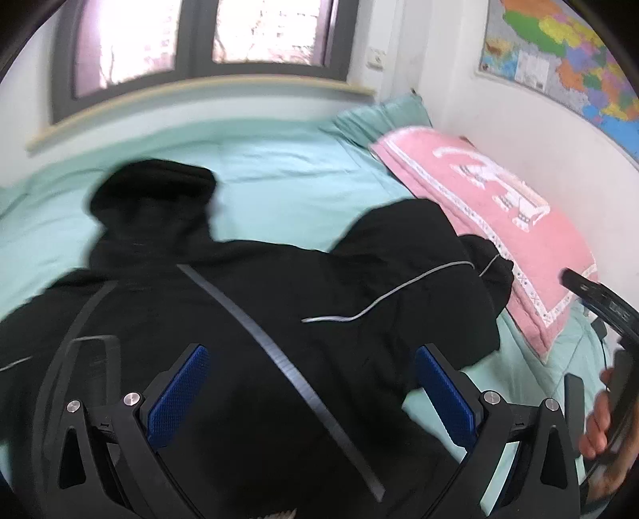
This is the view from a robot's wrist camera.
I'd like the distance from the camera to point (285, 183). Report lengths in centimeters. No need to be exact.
49 centimeters
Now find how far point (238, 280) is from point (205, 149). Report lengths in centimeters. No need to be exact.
49 centimeters
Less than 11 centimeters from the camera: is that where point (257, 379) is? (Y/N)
N
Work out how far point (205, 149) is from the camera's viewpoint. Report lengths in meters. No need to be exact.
0.56 meters
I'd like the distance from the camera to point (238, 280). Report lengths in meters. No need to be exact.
0.29 meters
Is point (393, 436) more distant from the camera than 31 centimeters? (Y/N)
N
